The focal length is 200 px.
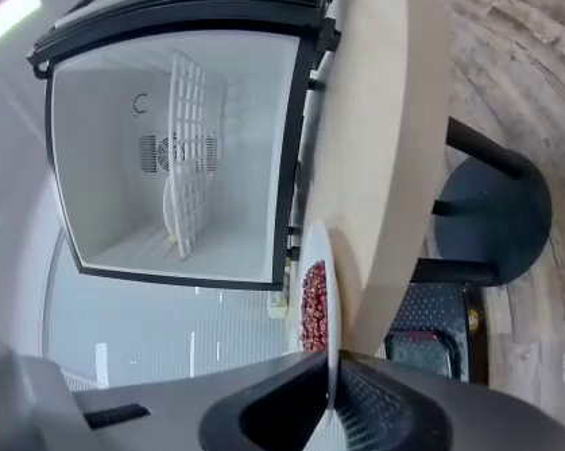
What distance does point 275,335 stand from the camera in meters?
0.989

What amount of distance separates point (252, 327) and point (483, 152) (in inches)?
47.84

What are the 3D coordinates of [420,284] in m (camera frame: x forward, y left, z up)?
(0.727, -0.590, -0.252)

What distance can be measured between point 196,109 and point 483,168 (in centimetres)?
96.5

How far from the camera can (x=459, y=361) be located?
424 mm

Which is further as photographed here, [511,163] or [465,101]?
[465,101]

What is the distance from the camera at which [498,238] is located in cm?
46.7

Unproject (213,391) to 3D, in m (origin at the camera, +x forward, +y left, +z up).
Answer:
(0.056, 0.026, -0.054)

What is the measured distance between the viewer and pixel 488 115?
56.1 cm

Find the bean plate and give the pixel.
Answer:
(331,314)

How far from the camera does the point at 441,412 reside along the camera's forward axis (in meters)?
0.032

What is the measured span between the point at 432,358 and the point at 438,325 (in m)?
0.138

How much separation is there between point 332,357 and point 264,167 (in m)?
0.458

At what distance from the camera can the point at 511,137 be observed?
1.484 ft

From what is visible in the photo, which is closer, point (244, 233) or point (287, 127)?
point (287, 127)

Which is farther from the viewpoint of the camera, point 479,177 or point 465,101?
point 465,101

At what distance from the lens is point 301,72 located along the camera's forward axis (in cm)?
24.2

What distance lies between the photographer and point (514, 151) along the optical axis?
16.44 inches
